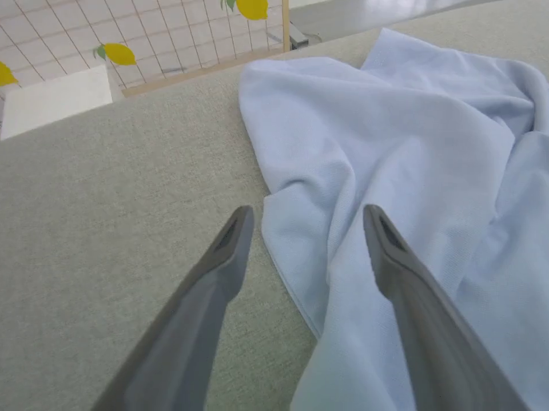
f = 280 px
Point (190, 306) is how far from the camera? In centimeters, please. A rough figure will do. ~8 cm.
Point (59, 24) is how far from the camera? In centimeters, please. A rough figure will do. ~57 cm.
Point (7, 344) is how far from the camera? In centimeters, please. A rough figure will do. ~16 cm.
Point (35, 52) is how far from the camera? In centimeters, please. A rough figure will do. ~59 cm.
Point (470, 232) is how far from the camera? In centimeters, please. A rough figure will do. ~15 cm.
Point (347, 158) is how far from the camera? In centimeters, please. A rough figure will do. ~19 cm.
